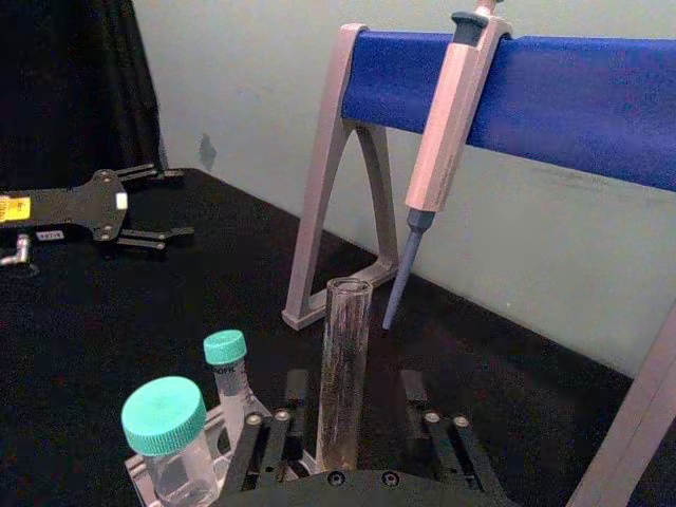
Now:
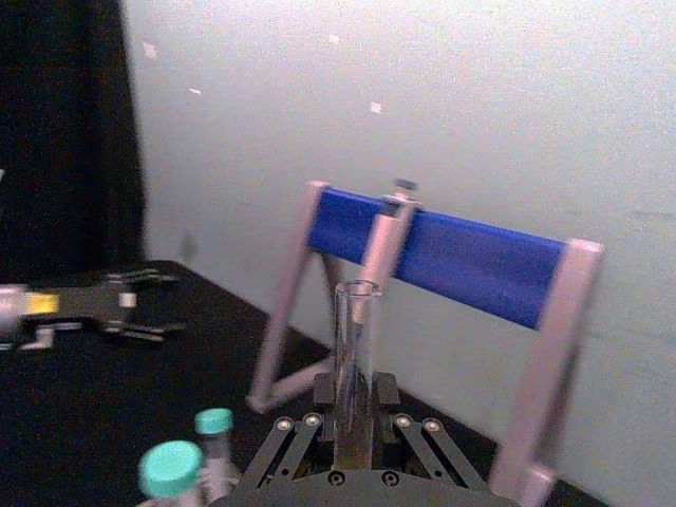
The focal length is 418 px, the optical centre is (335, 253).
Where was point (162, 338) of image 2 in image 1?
[164, 245]
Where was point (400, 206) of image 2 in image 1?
[482, 26]
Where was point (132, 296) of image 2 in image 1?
[125, 196]
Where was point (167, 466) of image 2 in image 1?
[156, 413]
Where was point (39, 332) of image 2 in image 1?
[18, 243]
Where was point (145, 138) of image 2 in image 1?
[144, 26]
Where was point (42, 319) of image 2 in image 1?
[17, 227]
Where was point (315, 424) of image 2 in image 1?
on the gripper
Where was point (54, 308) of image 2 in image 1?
[30, 214]
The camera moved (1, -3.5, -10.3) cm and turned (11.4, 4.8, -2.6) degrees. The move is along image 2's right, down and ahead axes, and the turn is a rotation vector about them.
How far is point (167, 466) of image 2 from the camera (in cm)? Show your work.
Match in image 1: (156, 413)
Lens distortion: small
Without the rotation = (156, 413) rotated by (-11.4, -4.8, 2.6) degrees = (80, 517)
Shift in x = 80 - 167 = -87 px
Pixels from centre = 80 - 335 = -255 px
Depth = (focal length · move right - pixels from centre · move ahead) / shift = (418 · 1 - (-255) · (-10.3)) / (-87) = (418 - 2626.5) / (-87) = -2208.5 / (-87) = 25.4 cm
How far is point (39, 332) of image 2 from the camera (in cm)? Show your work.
Match in image 1: (18, 243)
Lens distortion: small
Without the rotation = (18, 243) rotated by (-11.4, -4.8, 2.6) degrees = (-47, 313)
Shift in x = -47 - 39 = -86 px
Pixels from centre = -47 - 335 = -382 px
Depth = (focal length · move right - pixels from centre · move ahead) / shift = (418 · 1 - (-382) · (-10.3)) / (-86) = (418 - 3934.6) / (-86) = -3516.6 / (-86) = 40.9 cm
